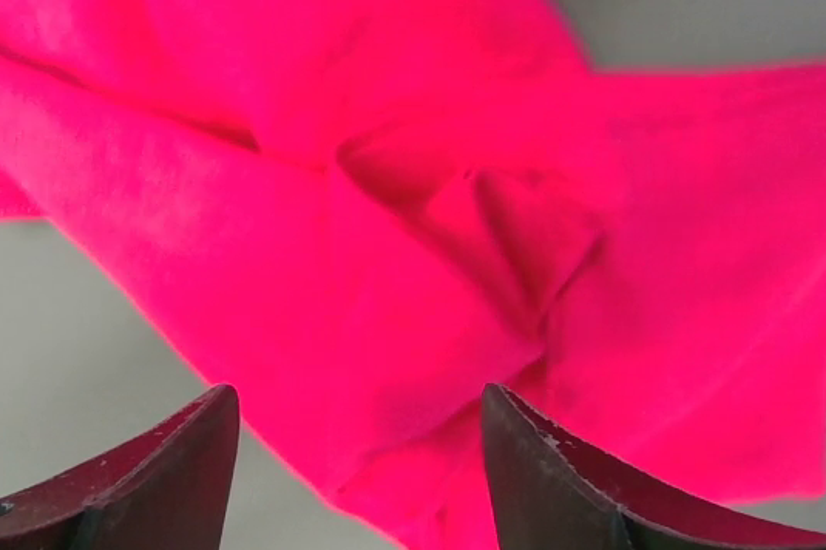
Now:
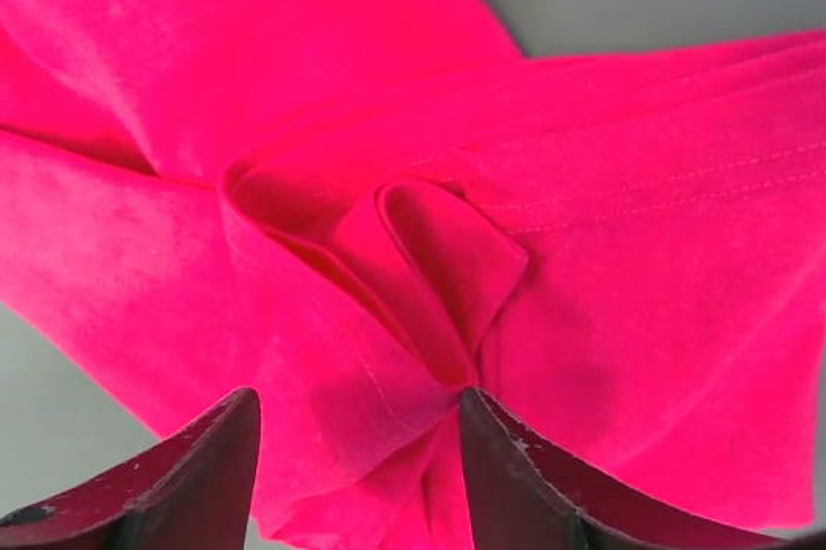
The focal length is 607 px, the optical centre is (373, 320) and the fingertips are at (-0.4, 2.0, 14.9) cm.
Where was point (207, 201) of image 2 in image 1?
[310, 179]
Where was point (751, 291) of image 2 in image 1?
[780, 278]
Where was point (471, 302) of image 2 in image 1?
[541, 274]
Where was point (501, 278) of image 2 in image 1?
[568, 255]
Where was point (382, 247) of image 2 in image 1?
[465, 223]
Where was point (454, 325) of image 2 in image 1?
[525, 294]
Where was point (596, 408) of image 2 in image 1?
[645, 371]
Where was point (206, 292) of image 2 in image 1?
[298, 260]
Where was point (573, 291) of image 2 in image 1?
[631, 270]
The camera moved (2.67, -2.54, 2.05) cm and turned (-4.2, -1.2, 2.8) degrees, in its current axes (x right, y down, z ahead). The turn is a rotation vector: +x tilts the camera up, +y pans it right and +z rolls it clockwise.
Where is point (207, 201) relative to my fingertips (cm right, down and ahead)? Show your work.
Same point in image 1: (310, 179)
Lens distortion: small
Without the rotation = (310, 179) rotated by (4.2, 1.2, -2.8) degrees = (314, 135)
Disparity in x = 314 - 207 = 107 px
Pixels from centre = 314 - 373 = -59 px
Depth = (focal length × move right - pixels from centre × move ahead) / disparity = (607 × 2.67 - (-59) × 2.05) / 107 = (1620.69 - (-120.95)) / 107 = 1741.64 / 107 = 16.3 cm
Right of the camera = (x - centre x) × depth / focal length = (207 - 373) × 16.3 / 607 = -4.5 cm
Down from the camera = (y - centre y) × depth / focal length = (201 - 320) × 16.3 / 607 = -3.2 cm
From the fingertips = (right, down, depth) - fingertips = (-4.5, -3.2, 16.3) - (-0.4, 2.0, 14.9) = (-4.1, -5.2, 1.4) cm
Between the fingers? no
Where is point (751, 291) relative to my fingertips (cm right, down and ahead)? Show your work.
Same point in image 1: (780, 278)
Lens distortion: small
Without the rotation = (780, 278) rotated by (4.2, 1.2, -2.8) degrees = (799, 211)
Disparity in y = 211 - 291 = -80 px
Pixels from centre = 211 - 320 = -109 px
Depth = (focal length × move down - pixels from centre × move ahead) / disparity = (607 × (-2.54) - (-109) × 2.05) / (-80) = (-1541.78 - (-223.45)) / (-80) = -1318.33 / (-80) = 16.5 cm
Right of the camera = (x - centre x) × depth / focal length = (751 - 373) × 16.5 / 607 = 10.3 cm
Down from the camera = (y - centre y) × depth / focal length = (291 - 320) × 16.5 / 607 = -0.8 cm
From the fingertips = (right, down, depth) - fingertips = (10.3, -0.8, 16.5) - (-0.4, 2.0, 14.9) = (10.7, -2.8, 1.6) cm
Between the fingers? no
